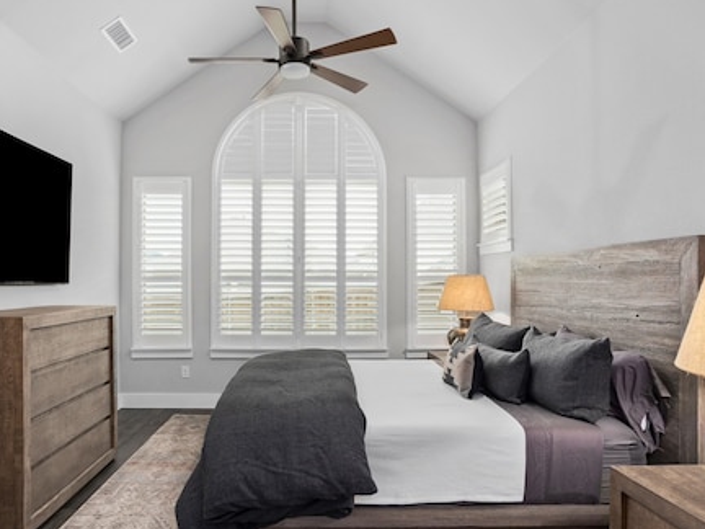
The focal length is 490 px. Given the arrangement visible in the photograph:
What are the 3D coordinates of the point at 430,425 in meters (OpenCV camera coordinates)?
(0.32, 0.67, 2.04)

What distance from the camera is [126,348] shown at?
4.45m

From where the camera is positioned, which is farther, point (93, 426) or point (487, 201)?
point (487, 201)

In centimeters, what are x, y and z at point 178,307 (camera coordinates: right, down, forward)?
(-164, 41, 451)

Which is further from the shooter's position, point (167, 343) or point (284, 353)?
point (167, 343)

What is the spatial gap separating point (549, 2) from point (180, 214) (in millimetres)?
3346

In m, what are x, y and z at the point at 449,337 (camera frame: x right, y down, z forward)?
(0.80, 0.62, 4.13)

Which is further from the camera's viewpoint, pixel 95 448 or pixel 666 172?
pixel 95 448

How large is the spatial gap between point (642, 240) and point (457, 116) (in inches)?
106

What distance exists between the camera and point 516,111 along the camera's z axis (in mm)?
3857

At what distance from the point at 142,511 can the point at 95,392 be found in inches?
33.8

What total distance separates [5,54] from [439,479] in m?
3.30

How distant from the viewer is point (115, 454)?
3207 mm

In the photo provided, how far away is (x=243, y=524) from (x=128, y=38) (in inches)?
132

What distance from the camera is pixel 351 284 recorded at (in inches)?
183

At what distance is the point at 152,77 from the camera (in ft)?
13.7

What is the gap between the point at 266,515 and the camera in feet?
5.97

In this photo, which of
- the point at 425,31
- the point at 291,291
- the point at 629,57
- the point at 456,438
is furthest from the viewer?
the point at 291,291

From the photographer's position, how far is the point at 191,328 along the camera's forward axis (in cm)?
452

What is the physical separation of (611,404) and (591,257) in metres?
0.88

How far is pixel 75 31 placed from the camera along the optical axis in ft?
10.5

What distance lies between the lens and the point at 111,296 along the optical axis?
4283 mm

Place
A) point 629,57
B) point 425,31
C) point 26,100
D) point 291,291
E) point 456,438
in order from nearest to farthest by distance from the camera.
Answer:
point 456,438
point 629,57
point 26,100
point 425,31
point 291,291
